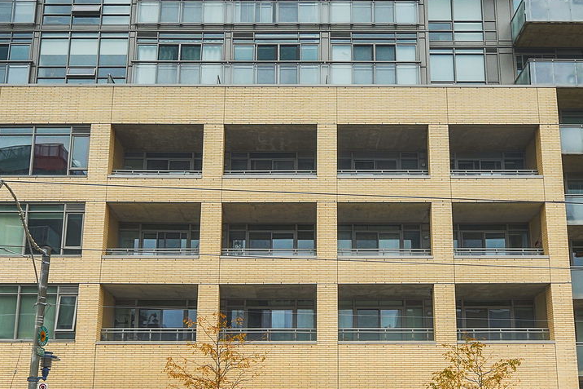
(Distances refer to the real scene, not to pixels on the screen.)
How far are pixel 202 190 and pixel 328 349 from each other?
703 cm

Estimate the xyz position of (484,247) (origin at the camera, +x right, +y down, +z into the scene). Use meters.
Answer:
(7.26, 1.97, 35.98)

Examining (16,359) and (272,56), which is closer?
(16,359)

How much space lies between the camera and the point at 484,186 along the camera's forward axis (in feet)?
111

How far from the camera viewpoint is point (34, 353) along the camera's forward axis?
1030 inches

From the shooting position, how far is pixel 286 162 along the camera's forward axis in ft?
120

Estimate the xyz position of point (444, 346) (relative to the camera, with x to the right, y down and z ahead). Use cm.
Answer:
(510, 504, 3223)

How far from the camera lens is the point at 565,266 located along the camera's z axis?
33.2 meters

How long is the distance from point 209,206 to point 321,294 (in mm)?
4953

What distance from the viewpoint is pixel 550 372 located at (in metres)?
32.3

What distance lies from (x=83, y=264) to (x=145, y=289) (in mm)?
2363

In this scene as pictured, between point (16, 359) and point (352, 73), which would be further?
point (352, 73)

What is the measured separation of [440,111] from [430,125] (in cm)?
69

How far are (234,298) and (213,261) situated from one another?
236 centimetres

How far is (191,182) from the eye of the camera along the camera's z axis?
3393cm

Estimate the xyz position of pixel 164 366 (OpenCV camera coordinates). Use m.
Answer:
(-4.22, 5.67, 32.24)

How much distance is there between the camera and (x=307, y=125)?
34656 mm

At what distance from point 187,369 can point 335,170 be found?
27.9ft

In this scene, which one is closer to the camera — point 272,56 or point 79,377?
point 79,377

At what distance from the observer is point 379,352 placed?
3235 cm

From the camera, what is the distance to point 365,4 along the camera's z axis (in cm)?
3914
